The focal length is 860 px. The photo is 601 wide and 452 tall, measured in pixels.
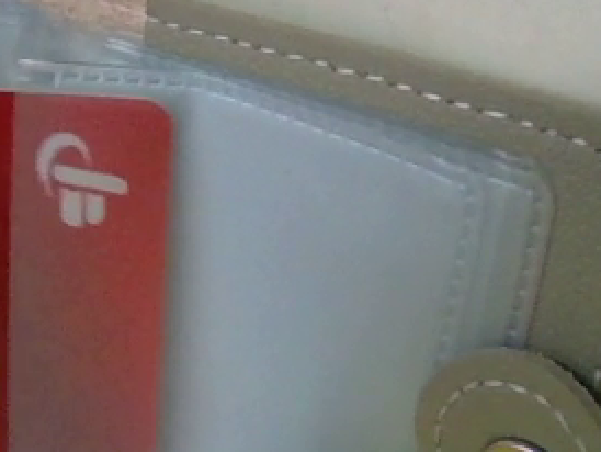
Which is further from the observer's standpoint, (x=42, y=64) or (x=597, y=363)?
(x=42, y=64)

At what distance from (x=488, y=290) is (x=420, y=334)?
0.011 meters

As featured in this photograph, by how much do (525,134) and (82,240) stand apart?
0.183 feet

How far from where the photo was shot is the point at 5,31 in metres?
0.122

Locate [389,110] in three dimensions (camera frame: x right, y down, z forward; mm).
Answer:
(8, -11, 82)

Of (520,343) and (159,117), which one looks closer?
(520,343)

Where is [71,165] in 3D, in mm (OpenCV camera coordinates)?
(-27, -7, 100)

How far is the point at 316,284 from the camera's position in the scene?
9.6cm

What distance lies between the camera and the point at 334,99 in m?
0.086

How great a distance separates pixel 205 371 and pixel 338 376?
2.4 centimetres

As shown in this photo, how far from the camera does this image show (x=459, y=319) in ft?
0.271

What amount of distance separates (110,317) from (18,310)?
11 millimetres

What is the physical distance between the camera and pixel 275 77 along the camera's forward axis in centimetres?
9.1

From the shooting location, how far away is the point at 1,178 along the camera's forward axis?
0.098m

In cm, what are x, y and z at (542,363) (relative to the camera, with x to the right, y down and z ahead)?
(2.1, 1.2, 7.5)

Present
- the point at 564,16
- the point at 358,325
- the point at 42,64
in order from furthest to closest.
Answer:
the point at 42,64 → the point at 358,325 → the point at 564,16

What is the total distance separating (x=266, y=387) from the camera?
0.107 metres

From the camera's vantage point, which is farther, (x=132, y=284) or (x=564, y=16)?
(x=132, y=284)

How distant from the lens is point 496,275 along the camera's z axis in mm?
78

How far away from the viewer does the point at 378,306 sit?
90 mm

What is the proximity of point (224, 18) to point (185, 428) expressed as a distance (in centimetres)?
5.8

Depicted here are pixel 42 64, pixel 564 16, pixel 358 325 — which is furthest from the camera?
pixel 42 64
